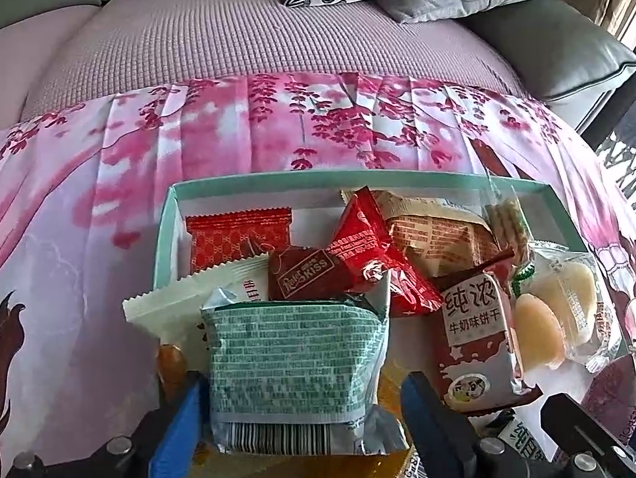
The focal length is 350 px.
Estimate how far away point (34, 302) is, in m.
0.16
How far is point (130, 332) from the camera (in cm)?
16.7
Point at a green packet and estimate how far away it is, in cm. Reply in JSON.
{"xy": [292, 367], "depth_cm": 10.4}
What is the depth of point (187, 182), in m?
0.18
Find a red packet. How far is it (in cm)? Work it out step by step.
Pixel: (220, 238)
Edge pixels: (191, 244), (289, 231)
Apparent size = sqrt((289 - 191)^2 + (244 - 231)^2) = 99 px
Physical size ≈ 5.5 cm
Distance = focal length * physical size / apparent size = 350 * 5.5 / 99 = 19.4 cm
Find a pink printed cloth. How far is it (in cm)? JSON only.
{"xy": [36, 220], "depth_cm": 18.7}
